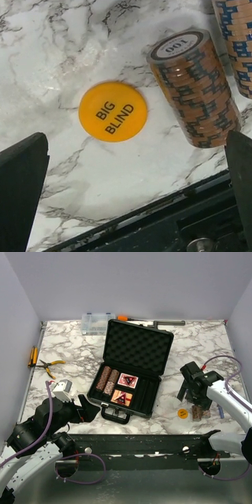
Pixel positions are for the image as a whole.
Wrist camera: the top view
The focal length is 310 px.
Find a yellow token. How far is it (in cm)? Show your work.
Position in the image: (113, 112)
Endpoints: (78, 111), (147, 111)
Size in pixels = 147 - 78 = 69 px
Actual size ≈ 4.9 cm
Depth = focal length × actual size / size in pixels = 310 × 4.9 / 69 = 22.0 cm
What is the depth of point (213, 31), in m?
0.201
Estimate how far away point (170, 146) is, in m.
0.244
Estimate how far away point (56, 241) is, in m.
0.290
